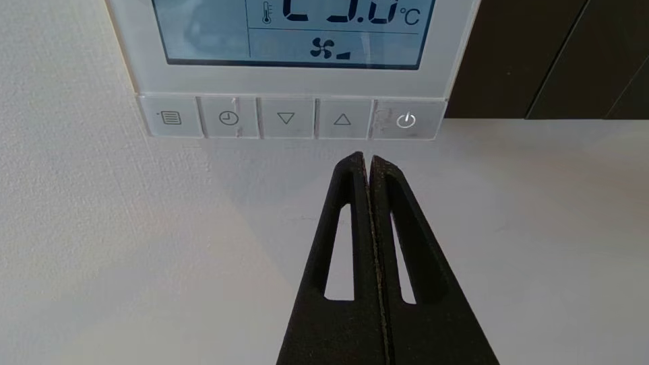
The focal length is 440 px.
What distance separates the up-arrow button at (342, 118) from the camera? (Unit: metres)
0.120
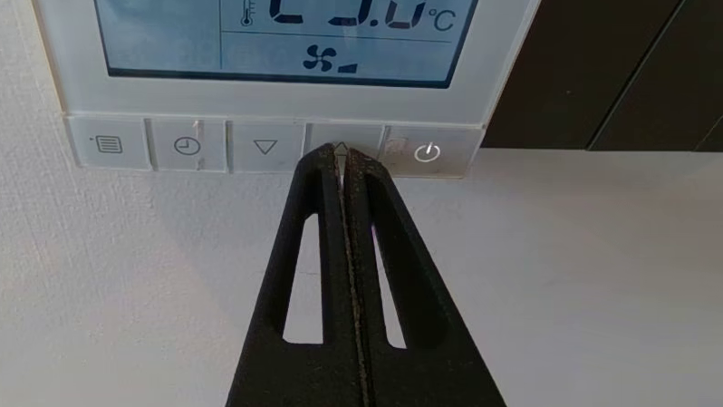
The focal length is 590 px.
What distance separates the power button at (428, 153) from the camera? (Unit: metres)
0.122
